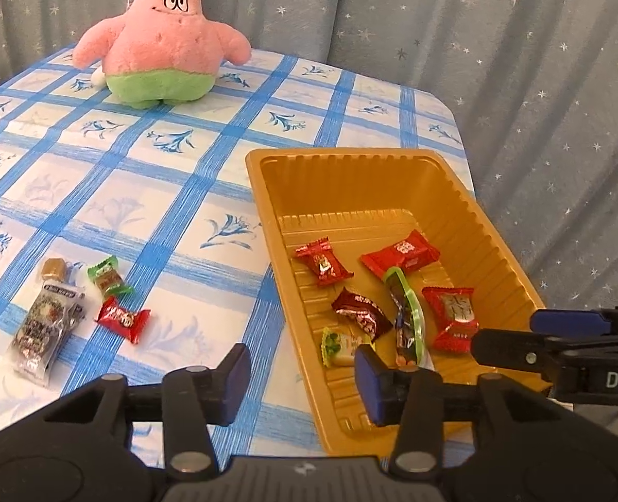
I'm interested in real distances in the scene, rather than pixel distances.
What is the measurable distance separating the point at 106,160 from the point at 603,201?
118.1cm

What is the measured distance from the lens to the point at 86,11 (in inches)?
27.25

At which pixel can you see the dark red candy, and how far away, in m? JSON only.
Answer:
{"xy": [362, 312], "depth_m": 0.302}

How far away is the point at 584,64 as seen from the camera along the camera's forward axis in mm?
613

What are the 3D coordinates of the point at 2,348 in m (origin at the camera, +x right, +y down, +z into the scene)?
(-0.251, 0.078, 0.234)

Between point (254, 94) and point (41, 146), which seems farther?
point (254, 94)

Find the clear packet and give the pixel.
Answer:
[41, 327]

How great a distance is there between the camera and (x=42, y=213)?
1.091 ft

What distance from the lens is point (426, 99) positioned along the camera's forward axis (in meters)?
0.68

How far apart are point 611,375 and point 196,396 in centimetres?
16.2

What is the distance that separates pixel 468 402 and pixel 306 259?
0.863ft

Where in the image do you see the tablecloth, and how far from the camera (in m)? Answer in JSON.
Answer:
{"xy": [160, 180], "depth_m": 0.395}

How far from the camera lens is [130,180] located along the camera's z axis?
38.7 centimetres

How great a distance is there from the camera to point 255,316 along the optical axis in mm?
309

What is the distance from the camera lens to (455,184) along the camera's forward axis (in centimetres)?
37.2

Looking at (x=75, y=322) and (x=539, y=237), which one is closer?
(x=75, y=322)

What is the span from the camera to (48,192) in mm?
353

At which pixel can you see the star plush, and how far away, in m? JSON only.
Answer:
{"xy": [160, 36], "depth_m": 0.397}

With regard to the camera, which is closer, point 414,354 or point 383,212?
point 414,354

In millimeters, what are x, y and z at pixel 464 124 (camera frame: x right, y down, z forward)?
(351, -287, 786)

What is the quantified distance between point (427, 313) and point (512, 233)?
0.80m
